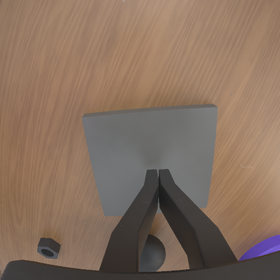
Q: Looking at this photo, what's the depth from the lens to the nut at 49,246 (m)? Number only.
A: 0.189
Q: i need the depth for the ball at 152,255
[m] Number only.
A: 0.159
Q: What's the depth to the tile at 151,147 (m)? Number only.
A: 0.140
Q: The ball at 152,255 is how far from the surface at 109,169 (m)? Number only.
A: 0.088
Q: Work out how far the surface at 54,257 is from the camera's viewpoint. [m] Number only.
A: 0.195
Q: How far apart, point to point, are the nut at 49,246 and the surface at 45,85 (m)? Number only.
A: 0.173
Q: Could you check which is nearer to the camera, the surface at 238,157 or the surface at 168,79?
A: surface at 168,79
